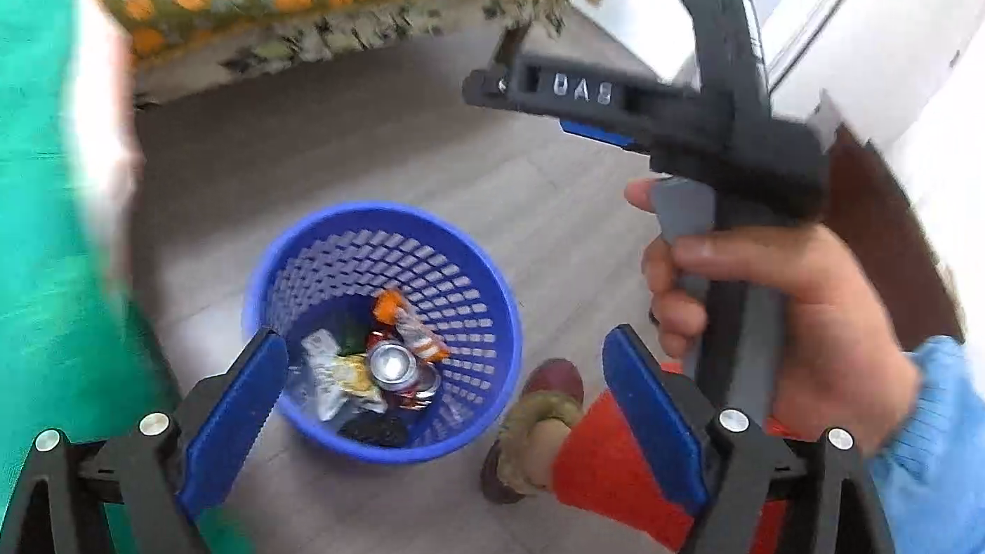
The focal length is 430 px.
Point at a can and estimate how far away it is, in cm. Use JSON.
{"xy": [394, 366], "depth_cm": 49.2}
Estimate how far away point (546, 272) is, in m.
0.80
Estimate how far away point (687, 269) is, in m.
0.15
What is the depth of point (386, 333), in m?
0.54
